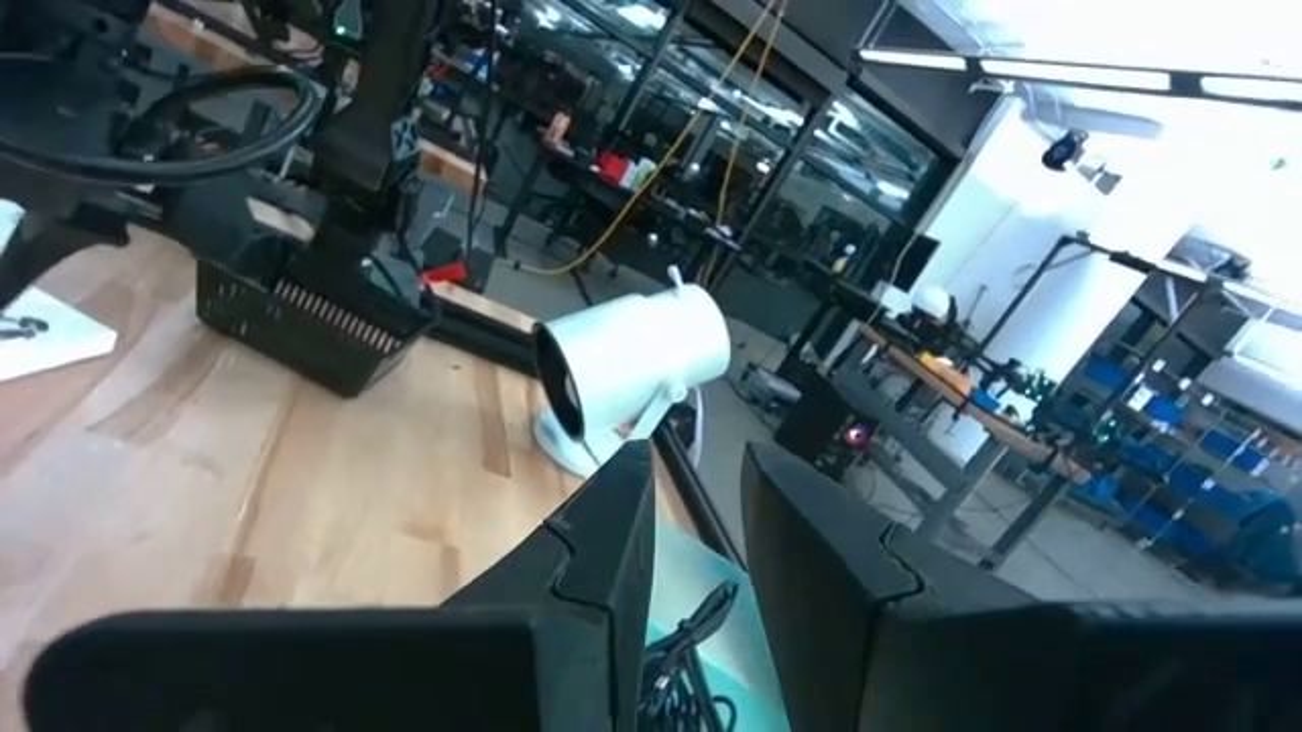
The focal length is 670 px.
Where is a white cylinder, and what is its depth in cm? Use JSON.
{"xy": [633, 354], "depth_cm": 54.5}
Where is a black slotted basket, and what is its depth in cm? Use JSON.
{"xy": [308, 314], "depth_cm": 47.5}
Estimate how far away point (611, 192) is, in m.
4.010
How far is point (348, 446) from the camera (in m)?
0.450
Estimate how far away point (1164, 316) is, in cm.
389.6
